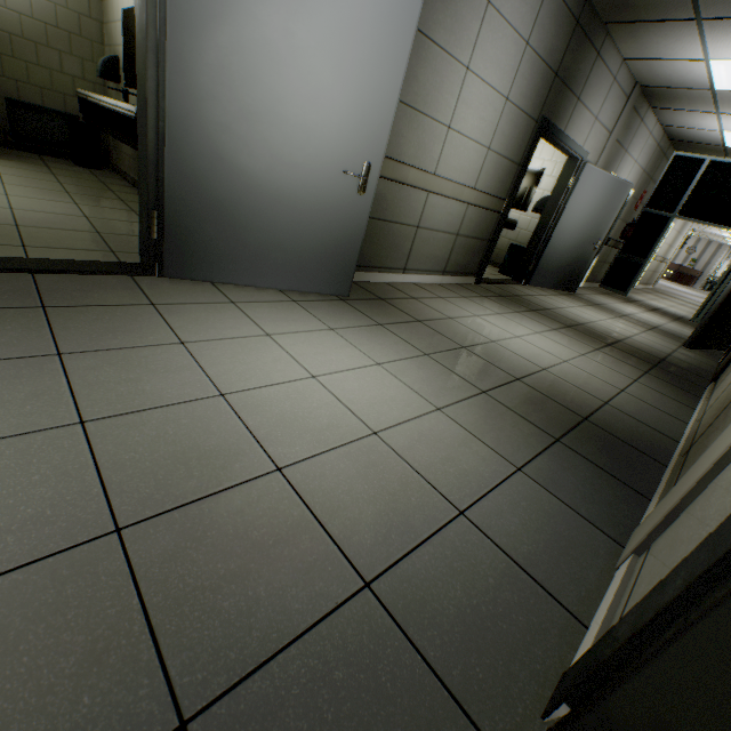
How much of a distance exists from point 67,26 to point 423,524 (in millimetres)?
7645

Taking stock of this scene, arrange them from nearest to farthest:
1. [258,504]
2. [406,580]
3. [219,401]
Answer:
[406,580] < [258,504] < [219,401]

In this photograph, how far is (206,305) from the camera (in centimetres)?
239

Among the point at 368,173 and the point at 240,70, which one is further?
the point at 368,173

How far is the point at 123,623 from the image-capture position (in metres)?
0.83

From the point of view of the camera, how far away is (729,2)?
137 inches

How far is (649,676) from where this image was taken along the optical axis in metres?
0.65

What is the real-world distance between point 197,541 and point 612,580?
1.39 metres

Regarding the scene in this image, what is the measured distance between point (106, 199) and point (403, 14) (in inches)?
144

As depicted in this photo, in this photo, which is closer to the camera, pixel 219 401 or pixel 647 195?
pixel 219 401

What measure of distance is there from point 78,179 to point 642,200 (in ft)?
36.8

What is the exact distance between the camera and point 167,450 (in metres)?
1.28

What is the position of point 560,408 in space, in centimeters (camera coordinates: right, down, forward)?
(131, 29, 245)

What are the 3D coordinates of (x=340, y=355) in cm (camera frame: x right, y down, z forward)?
(-15, -6, 227)

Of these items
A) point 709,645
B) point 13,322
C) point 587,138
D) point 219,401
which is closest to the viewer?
point 709,645

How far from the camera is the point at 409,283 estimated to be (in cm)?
443

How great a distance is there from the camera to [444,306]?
3.94 m

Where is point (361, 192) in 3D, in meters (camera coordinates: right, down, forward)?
(-0.03, -1.32, 2.79)

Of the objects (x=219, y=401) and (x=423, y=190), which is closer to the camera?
(x=219, y=401)

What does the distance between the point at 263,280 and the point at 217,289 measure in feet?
1.14

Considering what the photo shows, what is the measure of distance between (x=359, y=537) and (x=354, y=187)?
97.3 inches

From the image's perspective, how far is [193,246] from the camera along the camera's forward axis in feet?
8.23

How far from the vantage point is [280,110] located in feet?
7.59
